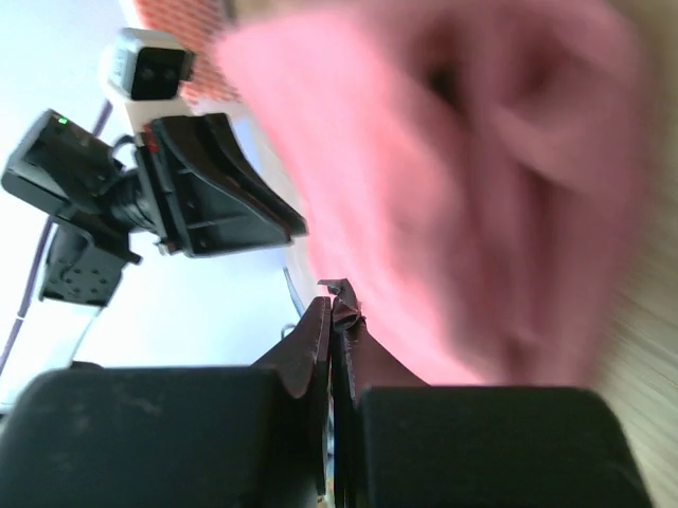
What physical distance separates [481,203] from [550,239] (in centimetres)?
2.1

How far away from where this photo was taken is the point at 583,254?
10.2 centimetres

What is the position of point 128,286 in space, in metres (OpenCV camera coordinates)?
(-0.433, 0.067, 0.842)

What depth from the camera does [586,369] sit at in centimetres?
11.4

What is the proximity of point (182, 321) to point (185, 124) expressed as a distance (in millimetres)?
713

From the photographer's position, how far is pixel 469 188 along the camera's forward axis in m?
0.12

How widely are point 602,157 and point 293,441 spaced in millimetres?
85

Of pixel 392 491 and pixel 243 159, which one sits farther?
pixel 243 159

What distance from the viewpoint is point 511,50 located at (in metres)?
0.10

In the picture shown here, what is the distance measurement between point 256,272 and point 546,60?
0.87 m

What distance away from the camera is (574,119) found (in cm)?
9.3

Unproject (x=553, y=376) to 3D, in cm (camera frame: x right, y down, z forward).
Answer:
(6.7, 3.8, 12.9)

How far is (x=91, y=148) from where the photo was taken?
321mm

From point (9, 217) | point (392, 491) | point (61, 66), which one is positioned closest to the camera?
point (392, 491)

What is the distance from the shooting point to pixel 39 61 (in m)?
0.63

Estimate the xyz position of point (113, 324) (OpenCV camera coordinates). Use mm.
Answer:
(-470, 147, 854)

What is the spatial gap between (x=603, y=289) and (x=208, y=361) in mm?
991

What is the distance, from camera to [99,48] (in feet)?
2.12

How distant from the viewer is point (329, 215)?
226mm

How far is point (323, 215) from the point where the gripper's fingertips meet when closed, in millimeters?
92

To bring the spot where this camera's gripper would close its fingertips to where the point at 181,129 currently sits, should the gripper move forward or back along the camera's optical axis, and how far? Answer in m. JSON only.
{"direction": "forward", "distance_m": 0.136}

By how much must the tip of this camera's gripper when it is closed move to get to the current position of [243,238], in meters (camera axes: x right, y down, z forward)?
(-0.065, -0.028, 0.141)

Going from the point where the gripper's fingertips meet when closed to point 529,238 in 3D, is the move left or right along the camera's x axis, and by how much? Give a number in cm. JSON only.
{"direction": "right", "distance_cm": 5.5}

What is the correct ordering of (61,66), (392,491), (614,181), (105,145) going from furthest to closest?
(61,66), (105,145), (614,181), (392,491)

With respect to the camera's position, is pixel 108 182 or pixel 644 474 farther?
pixel 108 182

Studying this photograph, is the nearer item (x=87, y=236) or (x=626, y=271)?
(x=626, y=271)
